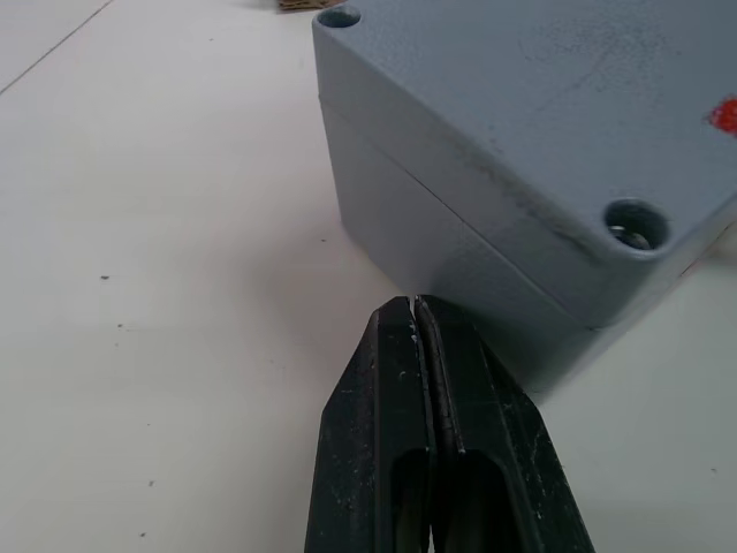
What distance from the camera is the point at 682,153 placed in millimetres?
63

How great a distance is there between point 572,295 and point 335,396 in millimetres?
37

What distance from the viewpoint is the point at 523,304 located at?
7.1 cm

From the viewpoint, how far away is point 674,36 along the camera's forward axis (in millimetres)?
76

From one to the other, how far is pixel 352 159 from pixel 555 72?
0.130 feet

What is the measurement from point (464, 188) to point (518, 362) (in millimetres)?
34

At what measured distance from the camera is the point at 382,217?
0.094 m

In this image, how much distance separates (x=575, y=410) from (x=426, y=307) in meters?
0.042

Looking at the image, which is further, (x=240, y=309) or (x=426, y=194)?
(x=240, y=309)

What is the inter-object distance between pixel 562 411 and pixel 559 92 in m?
0.066

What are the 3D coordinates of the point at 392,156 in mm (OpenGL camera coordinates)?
(4, 21, -79)

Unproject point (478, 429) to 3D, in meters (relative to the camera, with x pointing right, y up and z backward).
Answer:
(0.014, -0.020, -0.060)

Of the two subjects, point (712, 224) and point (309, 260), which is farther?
point (309, 260)

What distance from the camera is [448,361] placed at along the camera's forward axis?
2.84 inches

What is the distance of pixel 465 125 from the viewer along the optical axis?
6.3 centimetres

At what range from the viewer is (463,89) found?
0.067 metres

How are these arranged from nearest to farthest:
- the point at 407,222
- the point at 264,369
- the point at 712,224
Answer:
the point at 712,224
the point at 407,222
the point at 264,369

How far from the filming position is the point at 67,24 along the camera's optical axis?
0.215 m

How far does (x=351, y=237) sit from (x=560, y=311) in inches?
2.65

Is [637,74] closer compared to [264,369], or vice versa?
[637,74]

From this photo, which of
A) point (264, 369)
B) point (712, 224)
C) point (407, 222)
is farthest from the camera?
point (264, 369)

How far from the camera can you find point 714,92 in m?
0.070

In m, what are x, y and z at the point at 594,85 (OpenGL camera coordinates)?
(0.034, 0.029, -0.068)
